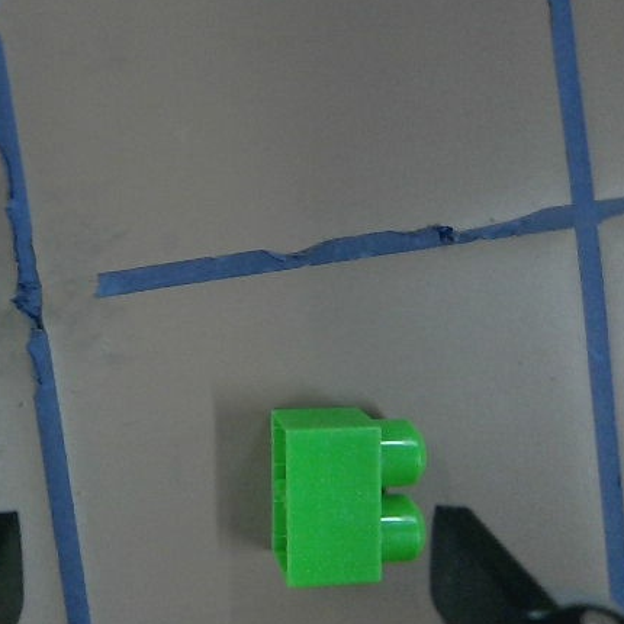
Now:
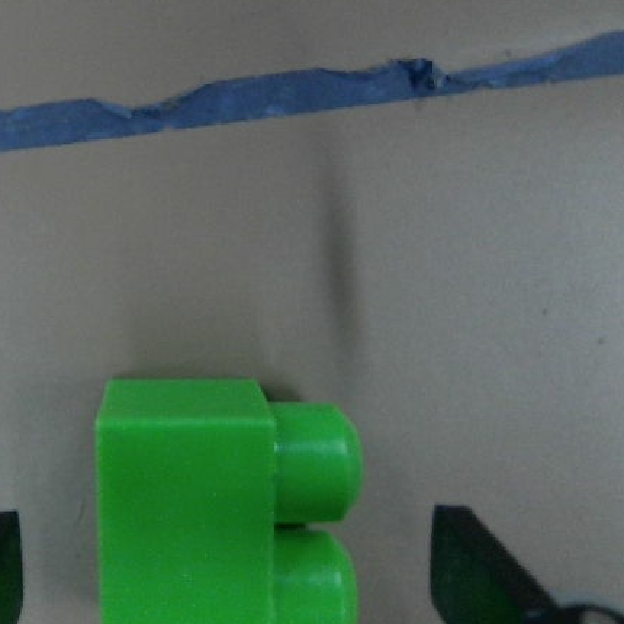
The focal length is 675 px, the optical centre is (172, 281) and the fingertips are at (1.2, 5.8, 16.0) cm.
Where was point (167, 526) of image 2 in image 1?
[324, 489]
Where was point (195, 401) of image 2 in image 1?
[331, 419]
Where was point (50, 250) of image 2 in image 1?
[238, 334]
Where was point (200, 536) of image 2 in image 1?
[342, 494]
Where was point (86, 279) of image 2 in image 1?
[259, 350]
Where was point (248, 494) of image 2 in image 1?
[367, 470]
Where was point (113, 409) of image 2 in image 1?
[289, 425]
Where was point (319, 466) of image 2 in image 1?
[402, 454]
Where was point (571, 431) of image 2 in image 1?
[539, 433]
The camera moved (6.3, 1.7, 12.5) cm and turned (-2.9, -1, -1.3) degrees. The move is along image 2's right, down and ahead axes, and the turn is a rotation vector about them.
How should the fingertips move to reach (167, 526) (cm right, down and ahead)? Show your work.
Match in image 1: (324, 489)
Lens distortion: small
Without the rotation = (324, 489) rotated by (2.9, 1, 1.3) degrees = (330, 456)
Disparity in x = 330 − 167 = 163 px
Pixels from centre = 330 − 172 = 158 px
Depth = (focal length × move right − pixels from centre × move ahead) / disparity = (675 × 6.3 − 158 × 12.5) / 163 = (4252.5 − 1975) / 163 = 2277.5 / 163 = 14.0 cm
Right of the camera = (x − centre x) × depth / focal length = (167 − 172) × 14.0 / 675 = -0.1 cm
Down from the camera = (y − centre y) × depth / focal length = (526 − 281) × 14.0 / 675 = 5.1 cm
From the fingertips = (right, down, depth) − fingertips = (-0.1, 5.1, 14.0) − (1.2, 5.8, 16.0) = (-1.3, -0.7, -2.0) cm
Between the fingers? yes
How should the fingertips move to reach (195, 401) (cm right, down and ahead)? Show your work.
Match in image 1: (331, 419)
Lens distortion: small
Without the rotation = (331, 419) rotated by (2.9, 1, 1.3) degrees = (339, 388)
Disparity in x = 339 − 195 = 144 px
Pixels from centre = 339 − 172 = 167 px
Depth = (focal length × move right − pixels from centre × move ahead) / disparity = (675 × 6.3 − 167 × 12.5) / 144 = (4252.5 − 2087.5) / 144 = 2165 / 144 = 15.0 cm
Right of the camera = (x − centre x) × depth / focal length = (195 − 172) × 15.0 / 675 = 0.5 cm
Down from the camera = (y − centre y) × depth / focal length = (401 − 281) × 15.0 / 675 = 2.7 cm
From the fingertips = (right, down, depth) − fingertips = (0.5, 2.7, 15.0) − (1.2, 5.8, 16.0) = (-0.7, -3.1, -1.0) cm
Between the fingers? no
